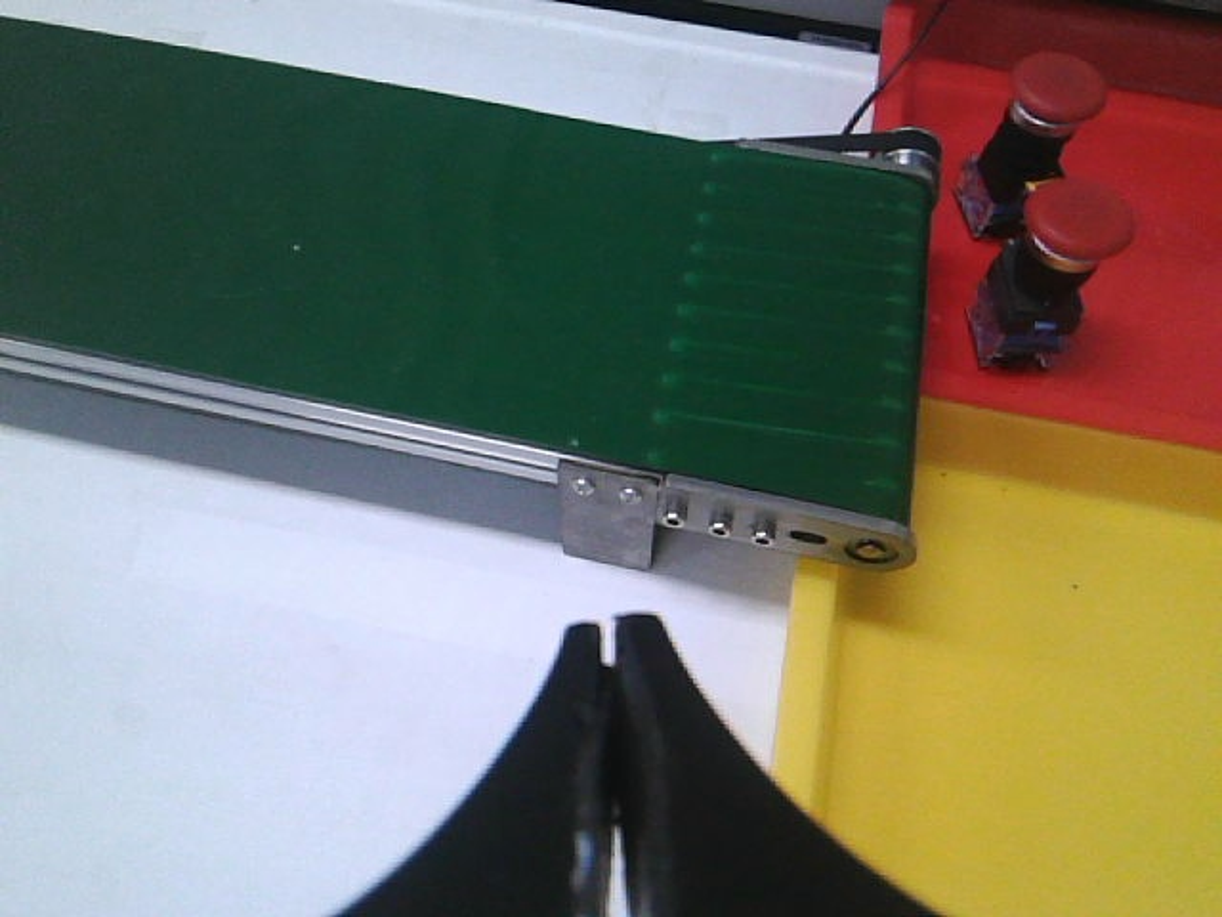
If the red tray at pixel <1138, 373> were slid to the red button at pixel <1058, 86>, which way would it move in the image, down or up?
up
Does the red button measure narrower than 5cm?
yes
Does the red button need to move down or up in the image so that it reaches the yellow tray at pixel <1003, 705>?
down
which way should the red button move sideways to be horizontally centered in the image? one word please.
left
